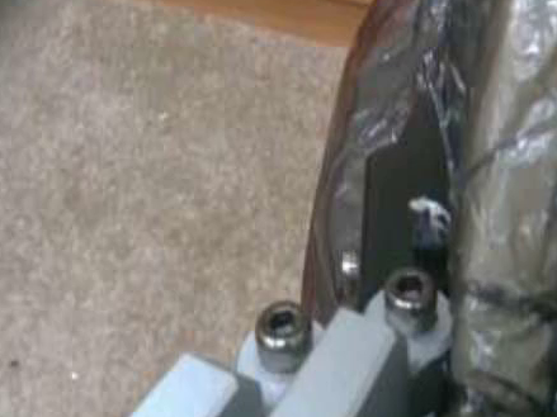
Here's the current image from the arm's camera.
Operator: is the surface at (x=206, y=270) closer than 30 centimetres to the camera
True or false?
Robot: False
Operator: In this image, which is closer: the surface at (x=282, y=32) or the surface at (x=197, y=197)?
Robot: surface at (x=197, y=197)
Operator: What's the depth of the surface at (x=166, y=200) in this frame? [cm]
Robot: 52.3
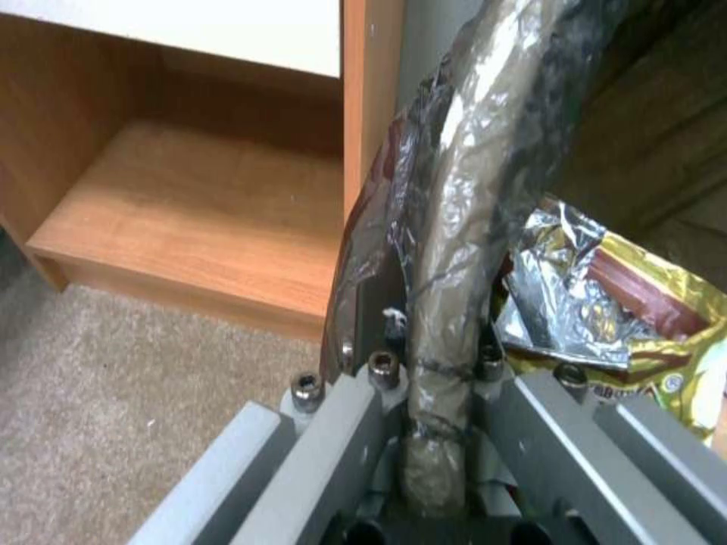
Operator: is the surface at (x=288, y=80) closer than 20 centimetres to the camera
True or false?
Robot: False
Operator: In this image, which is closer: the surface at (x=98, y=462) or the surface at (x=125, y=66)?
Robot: surface at (x=98, y=462)
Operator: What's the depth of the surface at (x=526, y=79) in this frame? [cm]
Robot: 7.6
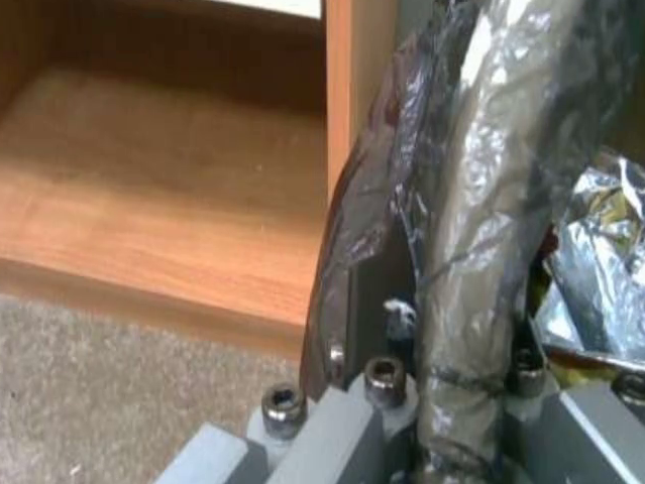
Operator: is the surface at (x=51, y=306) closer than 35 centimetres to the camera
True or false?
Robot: False
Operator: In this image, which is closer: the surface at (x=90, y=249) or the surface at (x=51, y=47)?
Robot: surface at (x=90, y=249)
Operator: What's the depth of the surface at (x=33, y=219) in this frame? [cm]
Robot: 44.9
